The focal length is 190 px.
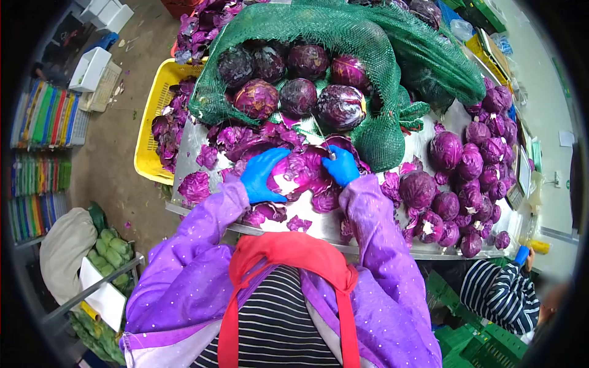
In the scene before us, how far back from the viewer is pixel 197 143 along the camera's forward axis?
48.7 centimetres

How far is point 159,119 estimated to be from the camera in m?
0.75

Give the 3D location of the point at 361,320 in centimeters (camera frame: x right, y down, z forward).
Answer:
(7.9, 16.5, 17.7)

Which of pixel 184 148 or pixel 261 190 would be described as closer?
pixel 261 190

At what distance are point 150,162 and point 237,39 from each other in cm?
83.4

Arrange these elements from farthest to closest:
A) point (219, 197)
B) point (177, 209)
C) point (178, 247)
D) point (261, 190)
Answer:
point (177, 209) → point (261, 190) → point (219, 197) → point (178, 247)

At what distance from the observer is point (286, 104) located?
0.45m

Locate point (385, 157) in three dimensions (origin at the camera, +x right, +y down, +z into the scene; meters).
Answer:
(0.212, -0.068, 0.415)

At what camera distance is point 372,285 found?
8.94 inches

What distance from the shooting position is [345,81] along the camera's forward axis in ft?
1.39

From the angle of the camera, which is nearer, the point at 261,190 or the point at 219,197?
the point at 219,197

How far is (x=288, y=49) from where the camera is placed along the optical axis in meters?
0.42

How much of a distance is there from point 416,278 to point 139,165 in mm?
1075

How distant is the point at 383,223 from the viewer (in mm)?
340

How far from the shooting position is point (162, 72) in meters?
0.62

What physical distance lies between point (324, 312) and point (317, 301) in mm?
17

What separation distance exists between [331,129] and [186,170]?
0.43 m

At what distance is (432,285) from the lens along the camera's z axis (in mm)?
1294

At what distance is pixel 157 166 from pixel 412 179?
1.08 meters

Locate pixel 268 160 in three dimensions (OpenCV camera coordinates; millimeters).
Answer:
(-62, -56, 421)

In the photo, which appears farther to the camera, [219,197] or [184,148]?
[184,148]

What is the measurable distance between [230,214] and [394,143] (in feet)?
1.31

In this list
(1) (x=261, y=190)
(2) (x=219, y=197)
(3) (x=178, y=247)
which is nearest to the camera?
(3) (x=178, y=247)
